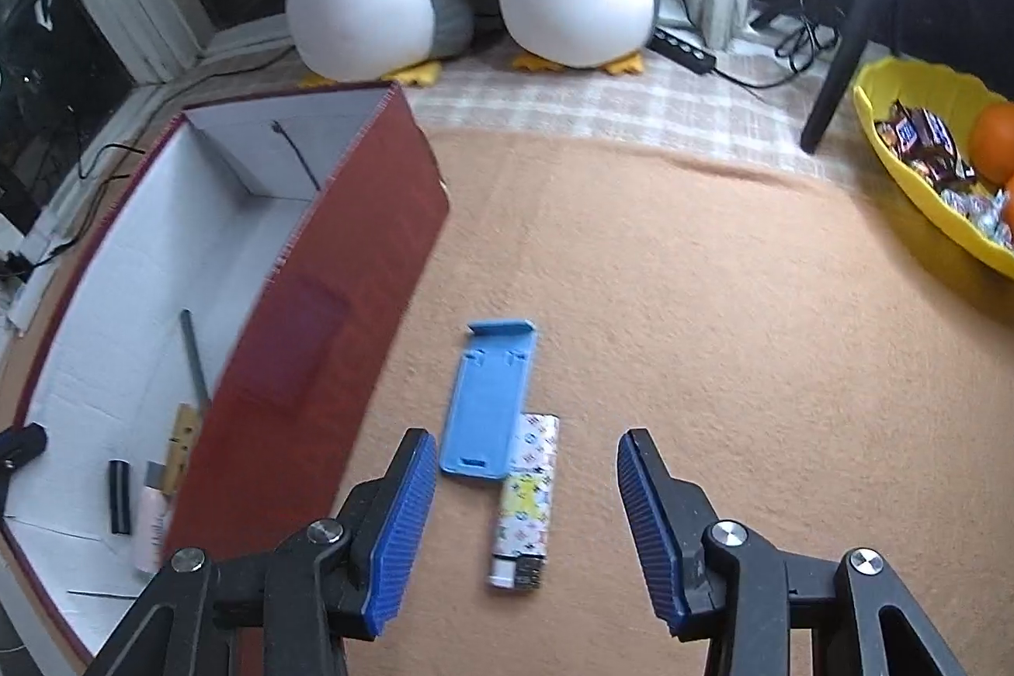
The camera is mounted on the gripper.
(1) Would a gripper nudging the yellow tray at (912, 213) straight to the image's closest side edge push it right or left?
A: right
B: left
Solution: A
(2) To keep the part of the red box at (338, 275) in the shot while discarding one half, right or left, which half goes?
A: right
B: left
Solution: A
(3) Placing a thin print of this photo face down on a lightbox and looking down through the paper, which side would the yellow tray at (912, 213) appear on: left or right?
A: right
B: left
Solution: B
